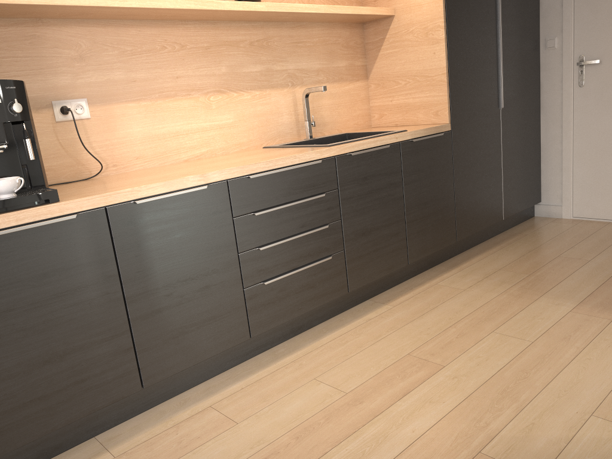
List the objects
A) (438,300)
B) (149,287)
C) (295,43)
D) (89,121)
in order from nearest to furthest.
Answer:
(149,287) < (89,121) < (438,300) < (295,43)

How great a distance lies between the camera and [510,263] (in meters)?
3.15

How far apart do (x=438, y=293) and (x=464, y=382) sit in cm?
91

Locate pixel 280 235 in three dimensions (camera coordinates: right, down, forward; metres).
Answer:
(-0.11, 0.02, 2.33)

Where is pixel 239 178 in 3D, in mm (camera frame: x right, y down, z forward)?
(-270, -207, 2149)

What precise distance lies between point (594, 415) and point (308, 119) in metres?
2.03

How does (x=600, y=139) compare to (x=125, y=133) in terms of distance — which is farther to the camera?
(x=600, y=139)

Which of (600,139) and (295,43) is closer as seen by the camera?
(295,43)

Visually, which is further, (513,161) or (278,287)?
(513,161)

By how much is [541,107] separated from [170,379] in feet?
10.8

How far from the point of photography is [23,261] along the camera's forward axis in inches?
64.3

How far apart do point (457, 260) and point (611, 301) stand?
38.0 inches

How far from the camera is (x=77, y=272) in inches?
68.8

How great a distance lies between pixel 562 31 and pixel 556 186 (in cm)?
110

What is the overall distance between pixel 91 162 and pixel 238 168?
693mm

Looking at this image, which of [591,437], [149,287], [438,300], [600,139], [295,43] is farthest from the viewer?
[600,139]

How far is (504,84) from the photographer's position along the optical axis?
3524mm

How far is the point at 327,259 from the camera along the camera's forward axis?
252cm

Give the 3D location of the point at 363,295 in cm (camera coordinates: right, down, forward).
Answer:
(31, 35, 283)

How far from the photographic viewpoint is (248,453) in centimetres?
170

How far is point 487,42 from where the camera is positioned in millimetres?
3325

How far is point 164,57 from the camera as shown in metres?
2.51

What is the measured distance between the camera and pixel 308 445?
1709 mm
